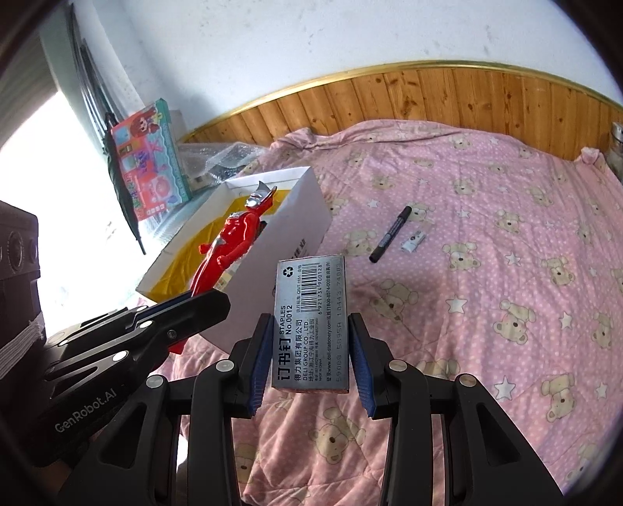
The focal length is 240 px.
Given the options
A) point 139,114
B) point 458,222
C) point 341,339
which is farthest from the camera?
point 139,114

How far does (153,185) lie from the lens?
0.845 metres

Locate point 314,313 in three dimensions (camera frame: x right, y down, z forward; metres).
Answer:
(0.003, 0.027, 0.113)

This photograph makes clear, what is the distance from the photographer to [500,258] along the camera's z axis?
0.876 ft

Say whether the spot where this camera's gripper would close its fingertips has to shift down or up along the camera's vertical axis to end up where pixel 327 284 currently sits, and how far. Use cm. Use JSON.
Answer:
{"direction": "up", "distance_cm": 2.3}

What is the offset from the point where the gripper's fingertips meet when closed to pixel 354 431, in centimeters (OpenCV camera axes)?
(4.9, 15.1, 7.7)

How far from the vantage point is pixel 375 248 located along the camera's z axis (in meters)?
0.374

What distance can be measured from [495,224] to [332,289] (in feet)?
1.188

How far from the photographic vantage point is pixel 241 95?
0.711m

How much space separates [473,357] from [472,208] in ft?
0.881

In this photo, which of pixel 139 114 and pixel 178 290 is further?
pixel 139 114

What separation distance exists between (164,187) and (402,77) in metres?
0.962

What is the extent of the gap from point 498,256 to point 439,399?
31.8 centimetres

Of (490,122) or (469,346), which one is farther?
(490,122)

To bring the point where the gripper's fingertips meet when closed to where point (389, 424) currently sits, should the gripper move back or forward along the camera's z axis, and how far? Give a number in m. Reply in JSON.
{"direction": "forward", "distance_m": 0.066}

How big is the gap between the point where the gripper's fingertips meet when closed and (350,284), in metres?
0.224

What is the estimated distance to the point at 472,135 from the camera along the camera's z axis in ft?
1.408

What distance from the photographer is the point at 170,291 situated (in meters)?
0.400

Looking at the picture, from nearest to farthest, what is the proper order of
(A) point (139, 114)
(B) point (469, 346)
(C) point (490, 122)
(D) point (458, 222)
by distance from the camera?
(B) point (469, 346), (D) point (458, 222), (C) point (490, 122), (A) point (139, 114)

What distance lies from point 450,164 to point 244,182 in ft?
1.495

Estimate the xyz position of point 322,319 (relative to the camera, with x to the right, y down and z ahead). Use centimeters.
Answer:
(0.7, 2.9, 11.1)

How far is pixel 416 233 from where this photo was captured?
13.84 inches

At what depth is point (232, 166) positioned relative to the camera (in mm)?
813

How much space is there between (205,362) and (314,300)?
1.031ft

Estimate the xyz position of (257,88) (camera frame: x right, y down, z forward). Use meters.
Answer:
(-0.176, -0.583, 0.661)

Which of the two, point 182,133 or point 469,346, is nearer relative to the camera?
point 469,346

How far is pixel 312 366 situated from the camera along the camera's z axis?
0.332 ft
